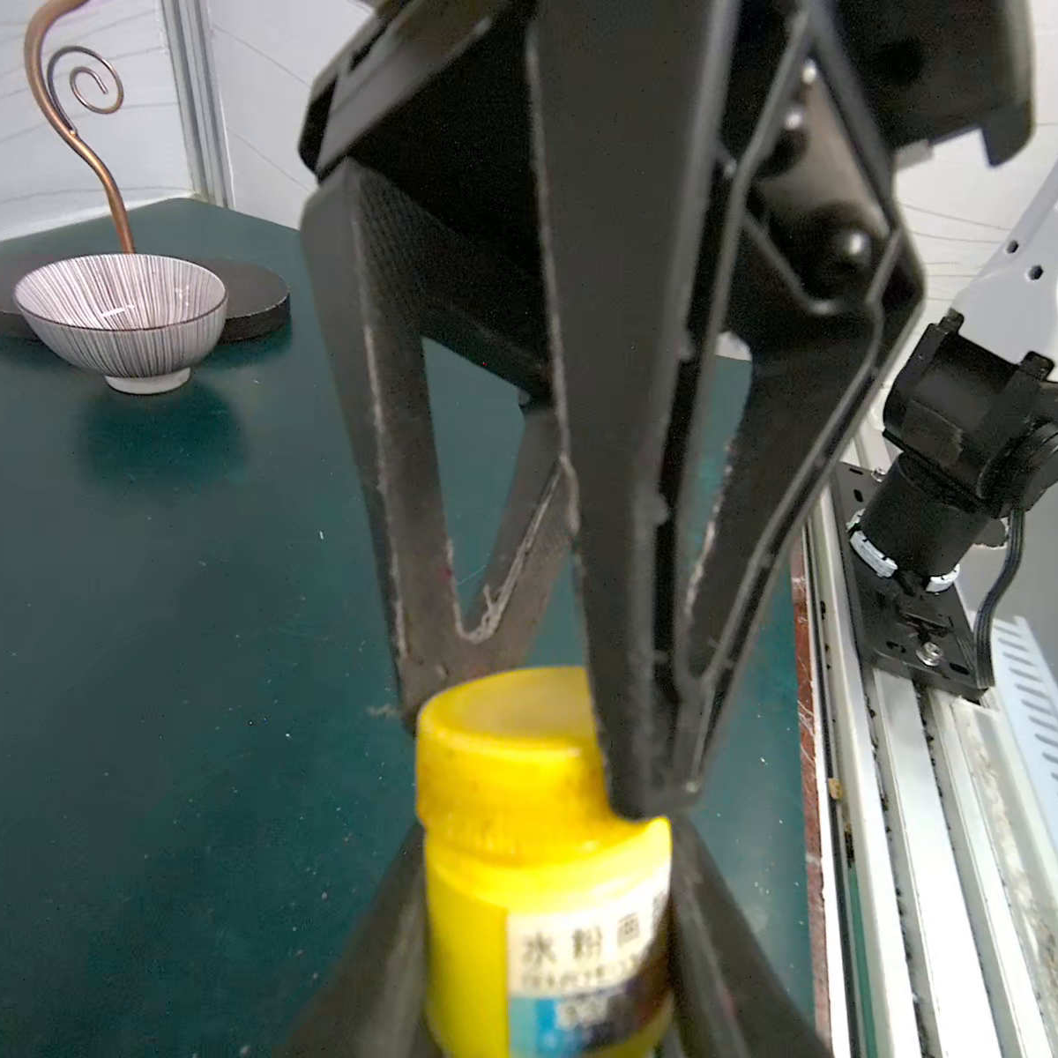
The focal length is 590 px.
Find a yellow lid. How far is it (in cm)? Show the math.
Pixel: (511, 799)
Edge pixels: (417, 806), (596, 742)
Size in the image = √((596 - 417)² + (806 - 742)²) = 190 px
Real size ≈ 2.4 cm
Distance from the camera = focal length × real size / size in the image = 590 × 2.4 / 190 = 7.5 cm
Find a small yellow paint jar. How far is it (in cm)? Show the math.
Pixel: (547, 875)
Edge pixels: (425, 862), (670, 862)
Size in the image = 670 - 425 = 245 px
Real size ≈ 3.0 cm
Distance from the camera = focal length × real size / size in the image = 590 × 3.0 / 245 = 7.2 cm
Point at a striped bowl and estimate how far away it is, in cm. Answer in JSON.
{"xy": [112, 302], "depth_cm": 40.3}
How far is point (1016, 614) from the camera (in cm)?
38.3
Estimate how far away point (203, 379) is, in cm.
41.5
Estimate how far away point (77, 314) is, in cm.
38.4
